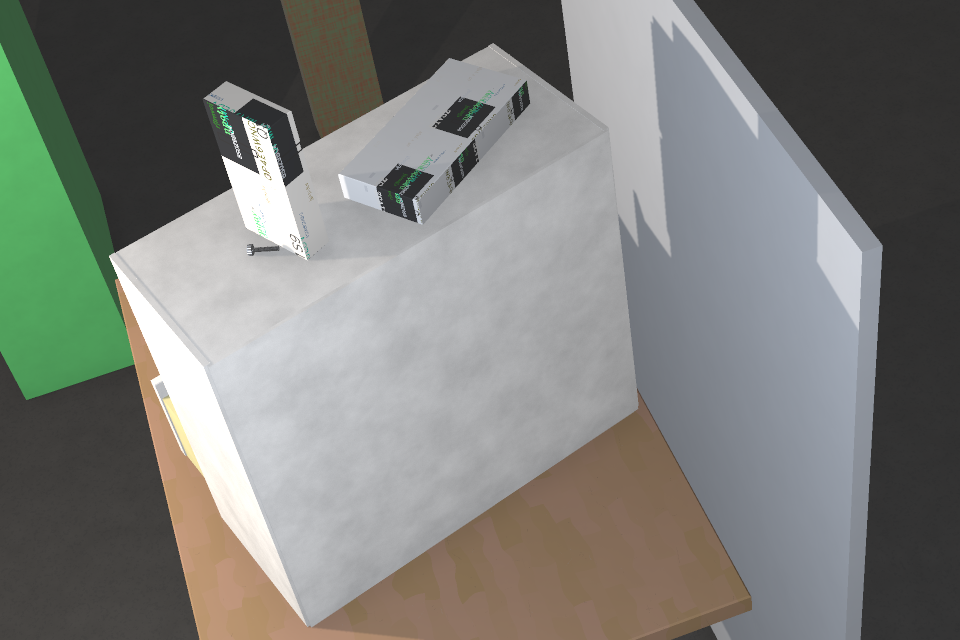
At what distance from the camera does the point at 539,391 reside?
1845 millimetres

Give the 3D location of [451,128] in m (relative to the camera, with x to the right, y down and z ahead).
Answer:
(-0.030, -0.198, 1.652)

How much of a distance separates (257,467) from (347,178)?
12.15 inches

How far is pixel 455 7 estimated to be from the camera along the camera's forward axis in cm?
395.2

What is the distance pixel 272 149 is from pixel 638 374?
3.841 feet

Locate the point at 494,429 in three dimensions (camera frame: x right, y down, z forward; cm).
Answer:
(1.7, 12.6, 183.3)

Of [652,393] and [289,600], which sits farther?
[652,393]

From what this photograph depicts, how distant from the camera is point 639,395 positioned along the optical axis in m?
2.00

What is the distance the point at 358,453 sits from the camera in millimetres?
1712

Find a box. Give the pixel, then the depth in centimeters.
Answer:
(267,169), 152.2 centimeters

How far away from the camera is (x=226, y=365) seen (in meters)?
1.52

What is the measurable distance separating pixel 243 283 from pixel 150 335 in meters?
0.16

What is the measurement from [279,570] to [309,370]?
11.97 inches

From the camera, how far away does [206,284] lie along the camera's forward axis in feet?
5.22

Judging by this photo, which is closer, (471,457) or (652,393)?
(471,457)

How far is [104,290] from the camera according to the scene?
10.157 ft

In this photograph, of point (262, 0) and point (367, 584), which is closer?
point (367, 584)

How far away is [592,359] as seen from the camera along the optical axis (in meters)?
1.87
